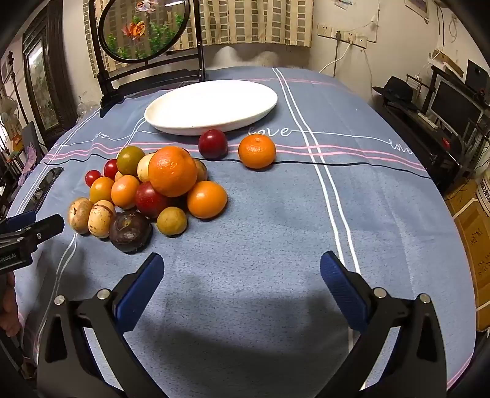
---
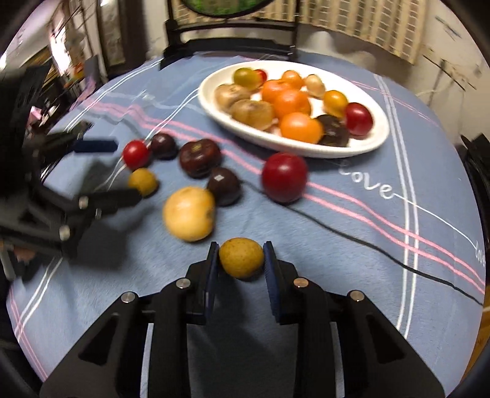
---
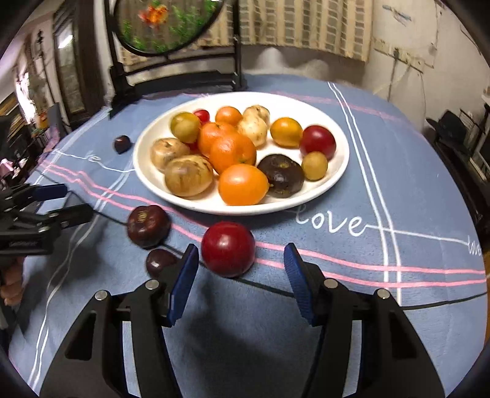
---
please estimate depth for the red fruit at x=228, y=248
It's about 11.4cm away.

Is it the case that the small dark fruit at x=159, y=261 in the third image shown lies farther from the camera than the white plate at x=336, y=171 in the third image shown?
no

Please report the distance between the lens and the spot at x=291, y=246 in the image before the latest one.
That's 13.1cm.

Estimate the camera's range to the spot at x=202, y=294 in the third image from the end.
It's about 13.3cm away.

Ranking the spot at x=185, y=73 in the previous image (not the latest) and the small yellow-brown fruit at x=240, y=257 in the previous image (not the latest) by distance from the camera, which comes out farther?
The spot at x=185, y=73 in the previous image (not the latest) is farther.

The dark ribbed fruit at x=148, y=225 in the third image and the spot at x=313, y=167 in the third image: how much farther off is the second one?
Just about 2.9cm.

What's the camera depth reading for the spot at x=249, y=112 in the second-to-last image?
16.0cm.

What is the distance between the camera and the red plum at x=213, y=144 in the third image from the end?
The camera is 22.6cm from the red plum at x=213, y=144 in the third image from the end.

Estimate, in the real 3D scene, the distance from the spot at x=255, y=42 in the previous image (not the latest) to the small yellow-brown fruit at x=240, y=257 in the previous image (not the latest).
Close to 47.1cm.

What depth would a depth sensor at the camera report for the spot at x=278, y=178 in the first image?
It's roughly 21.1cm from the lens.

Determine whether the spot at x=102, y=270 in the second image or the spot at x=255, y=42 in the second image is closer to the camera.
The spot at x=102, y=270 in the second image is nearer.

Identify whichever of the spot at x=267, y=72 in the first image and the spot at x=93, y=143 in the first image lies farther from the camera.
The spot at x=267, y=72 in the first image, by depth.

